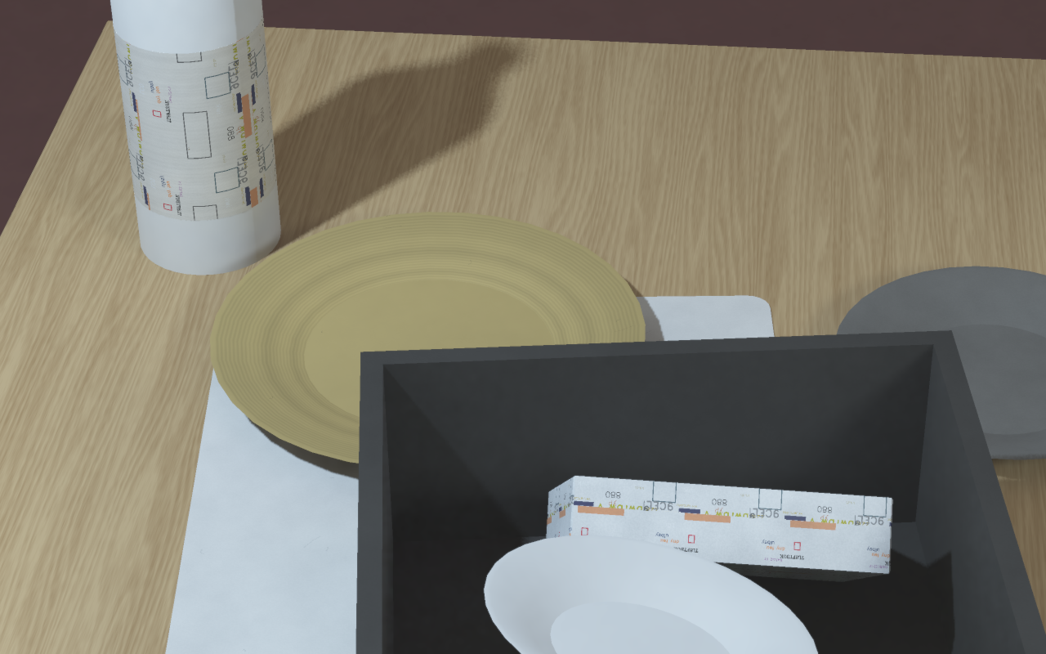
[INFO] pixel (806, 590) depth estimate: 1.29m.
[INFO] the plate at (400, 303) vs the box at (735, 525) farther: The plate.
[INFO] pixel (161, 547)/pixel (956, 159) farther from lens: Pixel (956, 159).
